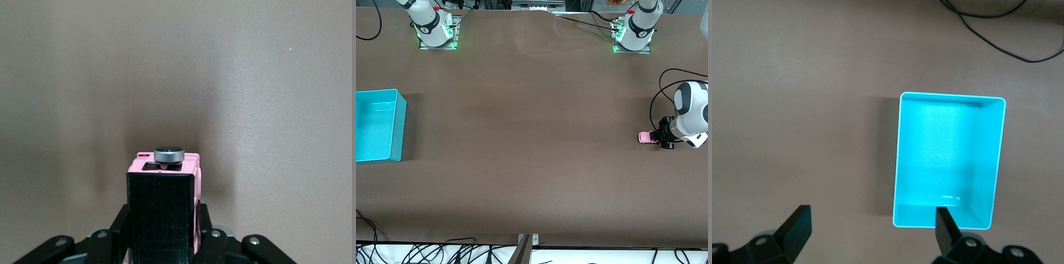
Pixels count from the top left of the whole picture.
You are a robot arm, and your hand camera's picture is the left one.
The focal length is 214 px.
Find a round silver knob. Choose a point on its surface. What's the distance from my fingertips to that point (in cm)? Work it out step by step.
Where the fingertips would meet: pixel (164, 214), depth ≈ 16.4 cm
Round silver knob: pixel (169, 154), depth ≈ 14.1 cm
Forward = object depth - fingertip depth = 14.1 - 16.4 = -2.3 cm
Right of the fingertips ≈ 0.5 cm
Down from the fingertips ≈ -4.9 cm
Straight-line distance = √(forward² + right² + down²) = √((-2.3)² + 0.5² + (-4.9)²) = 5.4 cm
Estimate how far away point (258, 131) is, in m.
0.172
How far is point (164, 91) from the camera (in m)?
0.176
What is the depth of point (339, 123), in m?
0.165
